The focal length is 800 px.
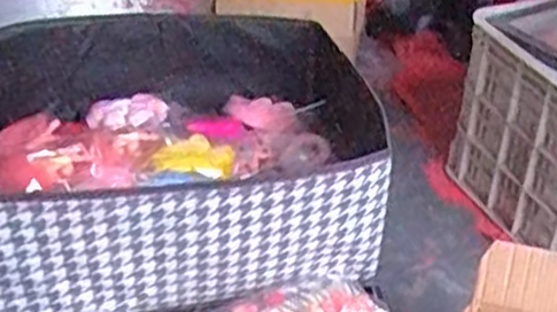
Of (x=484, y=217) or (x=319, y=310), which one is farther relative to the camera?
(x=484, y=217)

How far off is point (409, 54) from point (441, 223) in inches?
16.82

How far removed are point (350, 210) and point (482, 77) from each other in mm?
517

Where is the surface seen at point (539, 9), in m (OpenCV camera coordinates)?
(0.407, -0.229, 1.217)

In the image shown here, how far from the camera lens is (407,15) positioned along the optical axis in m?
1.552

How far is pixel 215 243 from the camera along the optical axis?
0.775 metres

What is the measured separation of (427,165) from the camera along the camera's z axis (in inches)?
55.66

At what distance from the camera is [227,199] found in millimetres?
733

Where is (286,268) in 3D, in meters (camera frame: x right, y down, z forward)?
(0.009, 0.117, 0.831)

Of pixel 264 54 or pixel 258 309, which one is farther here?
pixel 264 54

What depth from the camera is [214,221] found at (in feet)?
2.471

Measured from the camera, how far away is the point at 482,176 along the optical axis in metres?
1.298

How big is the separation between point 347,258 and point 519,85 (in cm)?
46.4

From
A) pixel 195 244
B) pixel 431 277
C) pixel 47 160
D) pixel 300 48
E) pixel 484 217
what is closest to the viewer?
pixel 195 244

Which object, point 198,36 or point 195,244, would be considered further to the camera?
point 198,36

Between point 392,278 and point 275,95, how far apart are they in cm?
34.6

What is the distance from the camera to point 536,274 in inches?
33.37

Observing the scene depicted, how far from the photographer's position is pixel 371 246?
2.770 ft

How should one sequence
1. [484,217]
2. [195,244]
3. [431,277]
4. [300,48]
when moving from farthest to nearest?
1. [484,217]
2. [431,277]
3. [300,48]
4. [195,244]

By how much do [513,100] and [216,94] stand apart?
0.462 meters

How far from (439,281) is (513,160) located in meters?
0.220

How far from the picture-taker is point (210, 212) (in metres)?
0.743

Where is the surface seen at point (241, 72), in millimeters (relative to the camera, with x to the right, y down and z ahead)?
(-45, -104, 1008)
